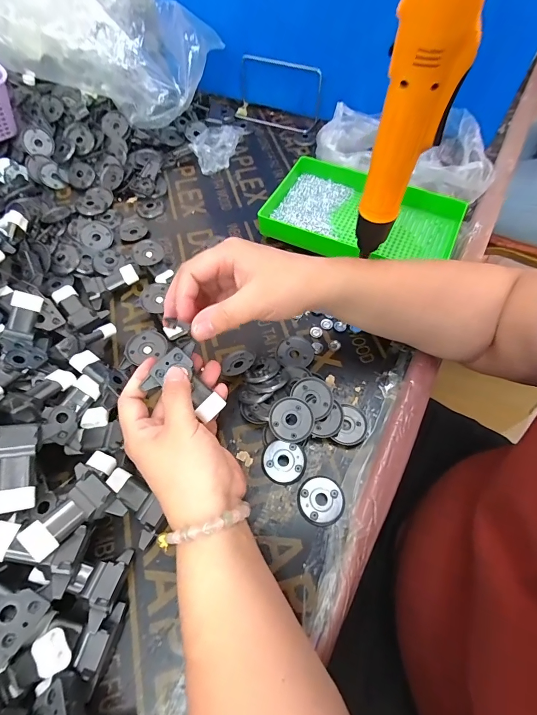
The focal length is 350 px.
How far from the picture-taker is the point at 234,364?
1.273 feet

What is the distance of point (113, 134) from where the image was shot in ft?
1.87

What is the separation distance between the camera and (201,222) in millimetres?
510

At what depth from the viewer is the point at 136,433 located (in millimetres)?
267

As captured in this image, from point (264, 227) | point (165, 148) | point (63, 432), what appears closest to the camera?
point (63, 432)

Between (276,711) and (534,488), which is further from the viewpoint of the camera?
(534,488)

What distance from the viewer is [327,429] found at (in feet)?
1.14

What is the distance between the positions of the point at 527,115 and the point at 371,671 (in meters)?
1.00

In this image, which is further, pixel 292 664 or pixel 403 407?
pixel 403 407

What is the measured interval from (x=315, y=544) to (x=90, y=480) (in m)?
0.20

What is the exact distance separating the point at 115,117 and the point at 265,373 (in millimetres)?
520

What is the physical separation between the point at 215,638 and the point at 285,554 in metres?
0.10

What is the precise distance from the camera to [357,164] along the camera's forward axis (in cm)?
51.2

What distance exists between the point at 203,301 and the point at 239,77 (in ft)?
1.79

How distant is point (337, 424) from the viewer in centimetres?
35.1

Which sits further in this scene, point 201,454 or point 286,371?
point 286,371

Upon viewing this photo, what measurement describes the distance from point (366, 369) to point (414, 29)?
28.0 centimetres

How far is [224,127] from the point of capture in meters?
0.61

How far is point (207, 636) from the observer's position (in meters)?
0.22

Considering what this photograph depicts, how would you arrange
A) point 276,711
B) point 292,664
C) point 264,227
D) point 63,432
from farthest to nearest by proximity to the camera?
point 264,227 → point 63,432 → point 292,664 → point 276,711

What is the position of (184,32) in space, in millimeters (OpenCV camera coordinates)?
(-127, -492, 532)

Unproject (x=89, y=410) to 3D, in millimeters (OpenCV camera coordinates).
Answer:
(-178, 52, 348)

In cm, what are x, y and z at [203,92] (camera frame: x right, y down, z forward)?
(-12.3, -50.5, 66.9)
